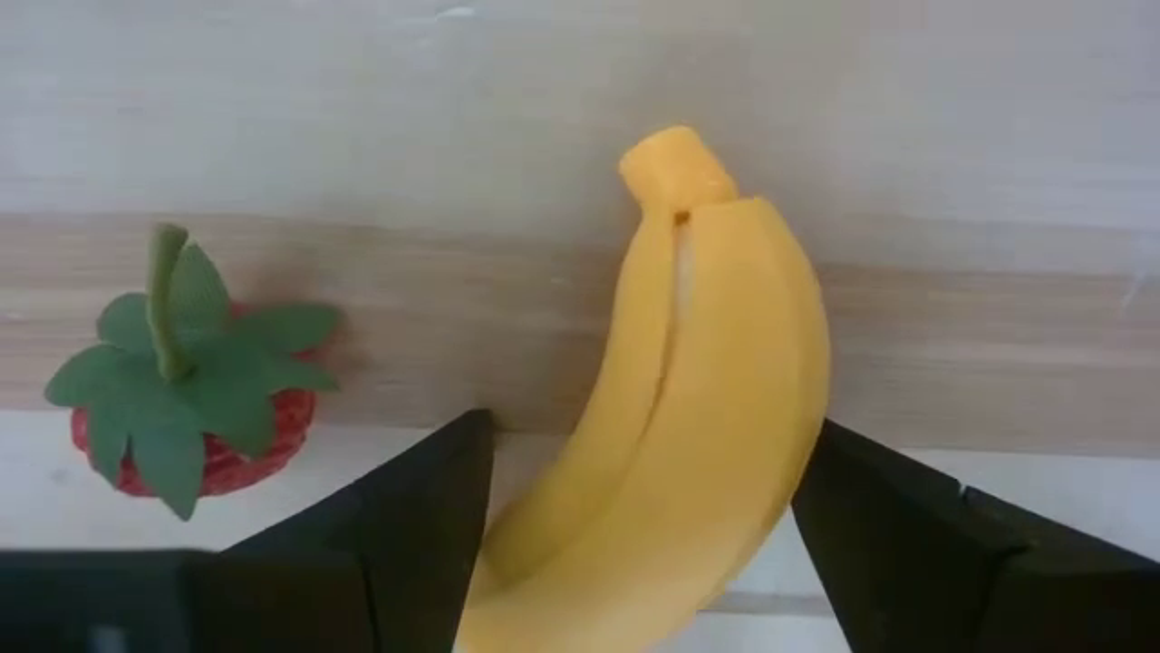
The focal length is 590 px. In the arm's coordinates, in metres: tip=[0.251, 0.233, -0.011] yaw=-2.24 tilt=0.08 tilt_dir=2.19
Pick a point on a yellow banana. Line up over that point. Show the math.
Yellow banana: at (698, 418)
Going straight down, the gripper lands at: (640, 430)
Error right in the image: about 0.005 m
Error up in the image: about 0.021 m
Image right, in the arm's axes = (cos(yaw), sin(yaw)) = (cos(-2.24), sin(-2.24)) = (-0.620, -0.784)
Image up, in the arm's axes = (-sin(yaw), cos(yaw)) = (0.784, -0.620)
Move = error right * image right + error up * image up = 0.005 * (-0.620, -0.784) + 0.021 * (0.784, -0.620) = (0.013, -0.017) m
Goal = tip + move = (0.251, 0.233) + (0.013, -0.017) = (0.264, 0.216) m
Distance to move = sqrt(0.013^2 + (-0.017)^2) = 0.021 m
Lined up to begin with (within 0.02 m)? 0.021 >= 0.02, so no
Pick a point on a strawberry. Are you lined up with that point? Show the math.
Strawberry: at (183, 390)
Going straight down, the gripper lands at: (640, 430)
Error right in the image: about -0.063 m
Error up in the image: about 0.023 m
Image right, in the arm's axes = (cos(yaw), sin(yaw)) = (cos(-2.24), sin(-2.24)) = (-0.620, -0.784)
Image up, in the arm's axes = (-sin(yaw), cos(yaw)) = (0.784, -0.620)
Move = error right * image right + error up * image up = -0.063 * (-0.620, -0.784) + 0.023 * (0.784, -0.620) = (0.057, 0.035) m
Goal = tip + move = (0.251, 0.233) + (0.057, 0.035) = (0.308, 0.268) m
Distance to move = sqrt(0.057^2 + 0.035^2) = 0.067 m
Lined up (within 0.02 m)? 0.067 >= 0.02, so no
